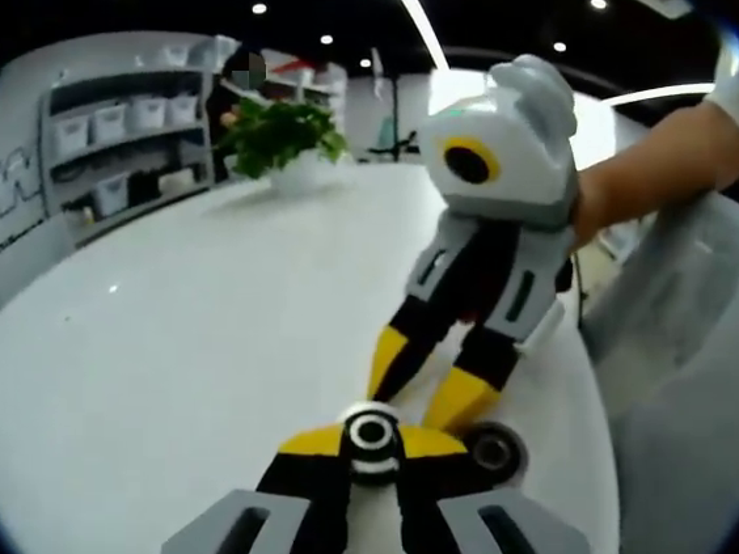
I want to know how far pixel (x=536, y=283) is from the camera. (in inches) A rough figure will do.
4 inches
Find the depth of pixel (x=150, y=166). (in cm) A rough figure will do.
184 centimeters
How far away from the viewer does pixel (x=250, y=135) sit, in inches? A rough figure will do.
24 inches
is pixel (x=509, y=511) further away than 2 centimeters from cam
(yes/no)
Yes
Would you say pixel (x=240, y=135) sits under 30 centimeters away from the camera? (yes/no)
No
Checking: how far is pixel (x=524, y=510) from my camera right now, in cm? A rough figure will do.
4 centimeters
